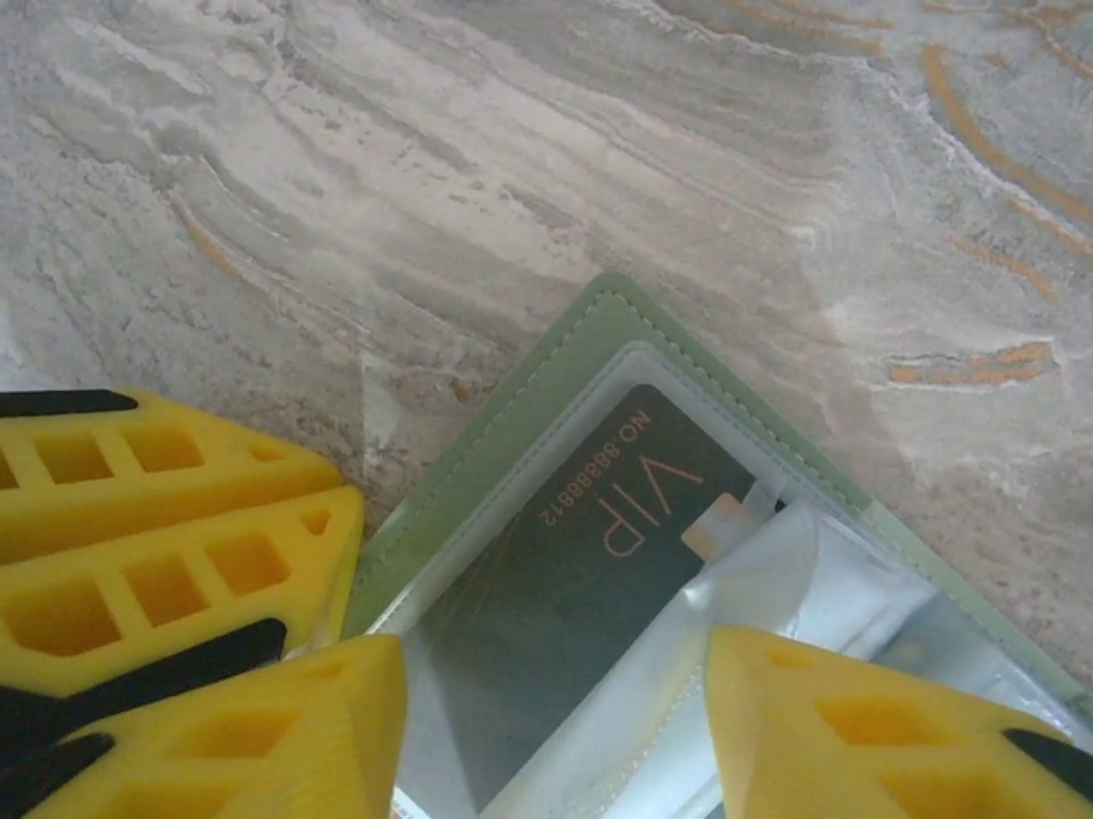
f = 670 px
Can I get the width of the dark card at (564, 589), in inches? approx. 1.2 in
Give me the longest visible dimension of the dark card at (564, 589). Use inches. approx. 2.7 in
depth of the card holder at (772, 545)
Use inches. approx. 3.9 in
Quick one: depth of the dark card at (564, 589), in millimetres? approx. 115 mm
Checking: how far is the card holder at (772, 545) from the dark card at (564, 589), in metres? approx. 0.036 m
